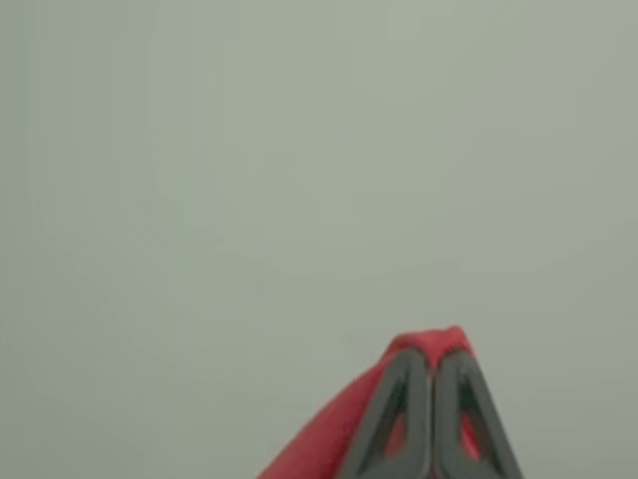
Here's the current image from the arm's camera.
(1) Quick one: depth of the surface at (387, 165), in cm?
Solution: The camera is separated from the surface at (387, 165) by 67 cm.
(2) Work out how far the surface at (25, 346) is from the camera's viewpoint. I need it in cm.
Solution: Along the camera's viewing axis, the surface at (25, 346) is 71 cm out.
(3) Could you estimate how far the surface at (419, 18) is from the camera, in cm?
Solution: The surface at (419, 18) has a depth from the camera of 65 cm.
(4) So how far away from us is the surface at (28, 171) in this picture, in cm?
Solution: The surface at (28, 171) has a depth from the camera of 69 cm.
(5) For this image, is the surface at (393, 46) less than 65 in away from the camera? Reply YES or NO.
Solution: YES
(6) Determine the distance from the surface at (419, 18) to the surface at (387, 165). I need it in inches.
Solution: The surface at (419, 18) and the surface at (387, 165) sit about 5 in from each other.
